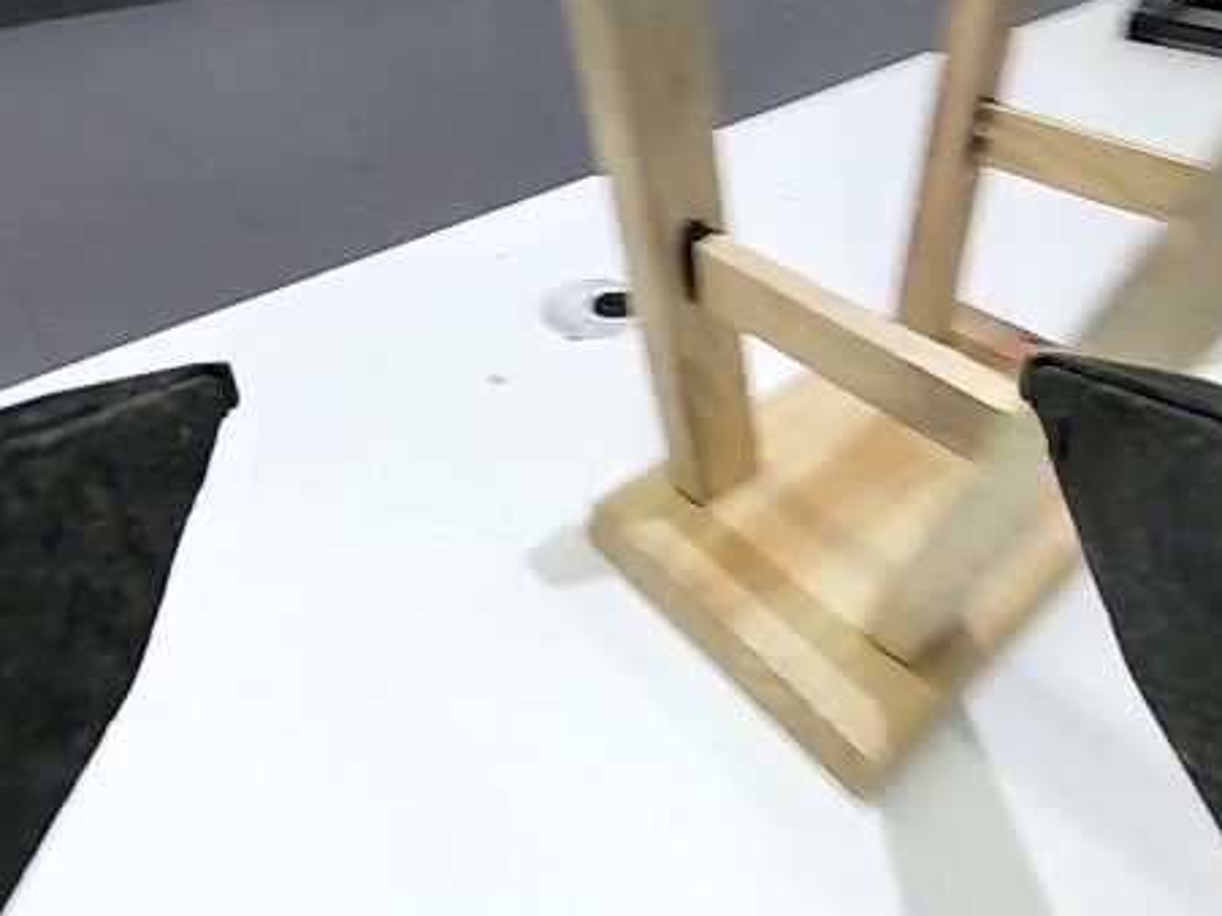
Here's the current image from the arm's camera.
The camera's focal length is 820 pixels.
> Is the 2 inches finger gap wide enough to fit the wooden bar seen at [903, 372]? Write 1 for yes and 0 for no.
1
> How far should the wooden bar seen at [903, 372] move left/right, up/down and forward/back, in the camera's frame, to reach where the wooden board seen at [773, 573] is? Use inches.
0.9 left, 3.1 down and 3.7 forward
